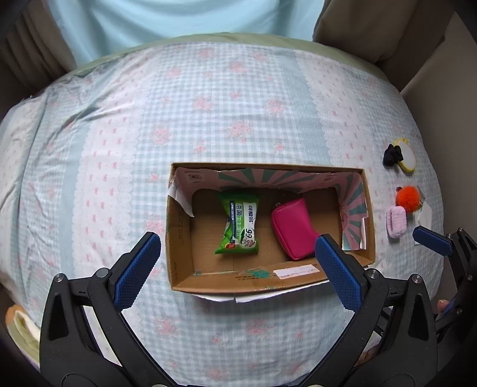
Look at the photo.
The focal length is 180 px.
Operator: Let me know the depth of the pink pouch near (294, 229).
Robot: 28.7 cm.
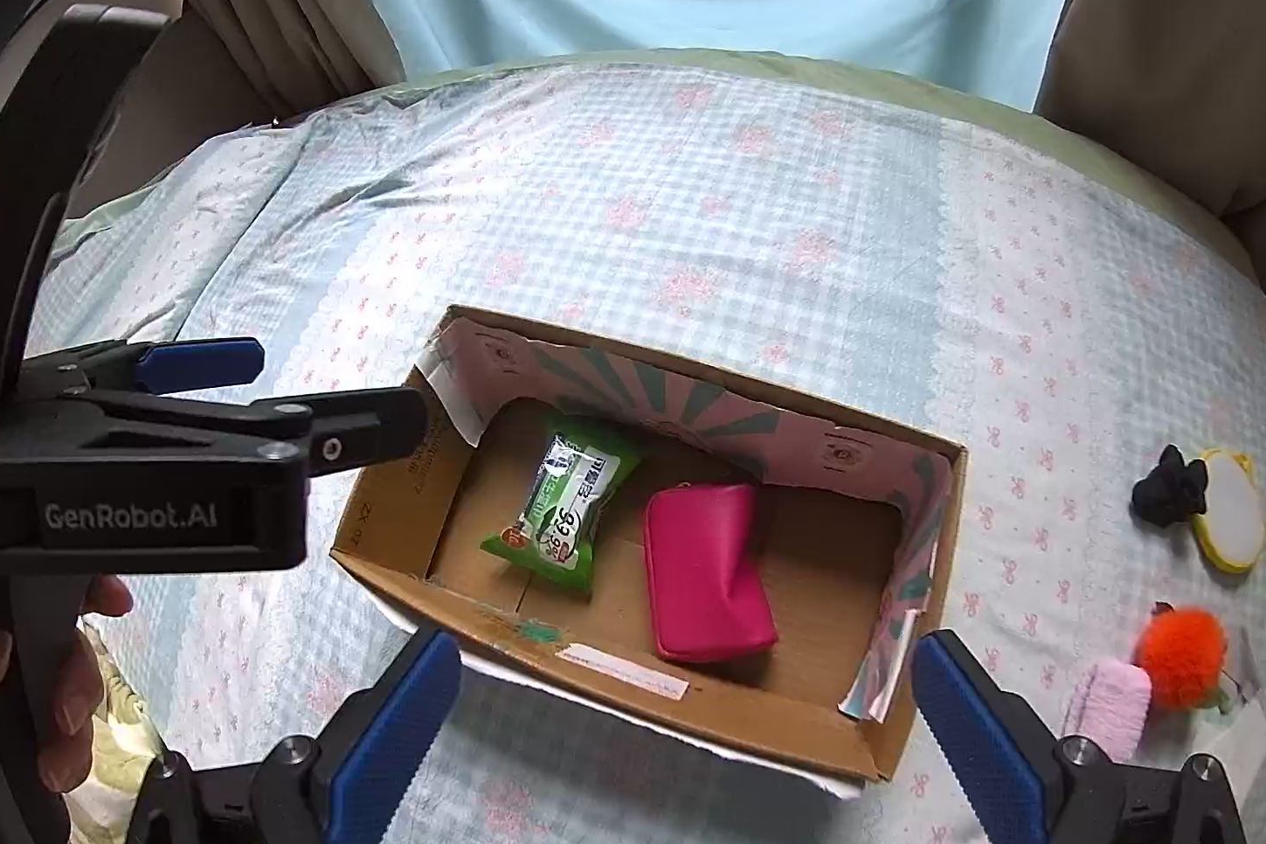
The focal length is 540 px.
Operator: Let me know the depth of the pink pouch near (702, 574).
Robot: 29.0 cm.
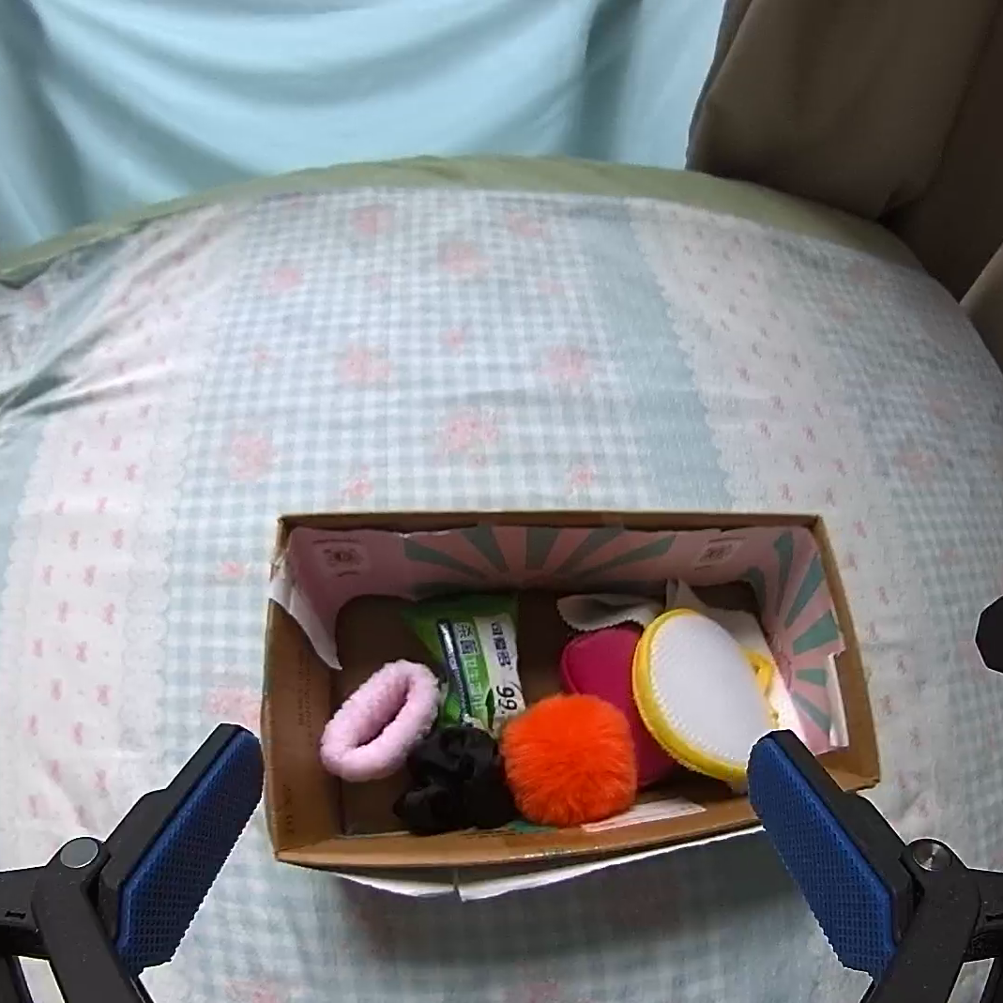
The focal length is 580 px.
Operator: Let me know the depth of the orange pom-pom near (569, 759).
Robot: 27.6 cm.
